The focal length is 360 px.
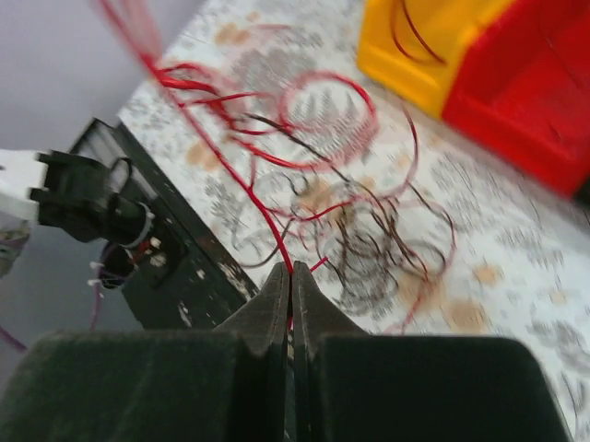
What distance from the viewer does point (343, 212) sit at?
14.49 inches

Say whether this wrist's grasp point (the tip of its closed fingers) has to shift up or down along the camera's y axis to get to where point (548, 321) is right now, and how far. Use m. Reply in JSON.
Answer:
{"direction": "down", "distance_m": 0.050}

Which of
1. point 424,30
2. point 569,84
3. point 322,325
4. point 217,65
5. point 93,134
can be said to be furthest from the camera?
point 93,134

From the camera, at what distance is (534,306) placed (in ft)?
0.864

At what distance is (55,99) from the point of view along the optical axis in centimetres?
63.9

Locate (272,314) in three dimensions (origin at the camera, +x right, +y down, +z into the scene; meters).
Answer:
(-0.006, 0.022, 0.091)

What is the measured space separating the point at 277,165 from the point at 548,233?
0.279 meters

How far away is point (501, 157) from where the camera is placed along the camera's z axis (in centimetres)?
31.1

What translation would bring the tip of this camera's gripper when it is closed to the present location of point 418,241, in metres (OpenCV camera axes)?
(0.111, -0.004, 0.171)

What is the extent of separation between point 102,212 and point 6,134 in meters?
0.371

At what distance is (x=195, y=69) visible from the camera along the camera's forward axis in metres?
0.593

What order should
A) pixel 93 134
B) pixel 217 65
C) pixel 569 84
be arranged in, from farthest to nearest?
pixel 93 134 > pixel 217 65 > pixel 569 84

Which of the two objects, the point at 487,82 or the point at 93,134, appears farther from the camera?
the point at 93,134

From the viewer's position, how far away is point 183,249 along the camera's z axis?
464mm

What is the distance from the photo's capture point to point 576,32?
31.0cm

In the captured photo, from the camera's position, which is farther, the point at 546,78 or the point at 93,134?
the point at 93,134

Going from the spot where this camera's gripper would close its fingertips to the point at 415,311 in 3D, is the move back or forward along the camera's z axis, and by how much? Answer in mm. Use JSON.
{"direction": "forward", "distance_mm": 153}

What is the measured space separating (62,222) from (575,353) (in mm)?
491

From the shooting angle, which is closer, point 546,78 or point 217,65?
point 546,78

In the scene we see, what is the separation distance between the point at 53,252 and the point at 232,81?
1.403 ft

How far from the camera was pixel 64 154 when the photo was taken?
406 mm

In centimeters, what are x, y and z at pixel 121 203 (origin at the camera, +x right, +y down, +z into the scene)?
(-21.8, -2.6, 45.2)

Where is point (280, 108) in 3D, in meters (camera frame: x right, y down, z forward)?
(-0.019, -0.150, 0.464)

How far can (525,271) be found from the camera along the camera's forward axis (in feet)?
0.899

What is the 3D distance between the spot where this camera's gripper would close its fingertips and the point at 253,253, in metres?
0.261

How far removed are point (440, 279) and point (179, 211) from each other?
0.348 m

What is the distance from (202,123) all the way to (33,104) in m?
0.335
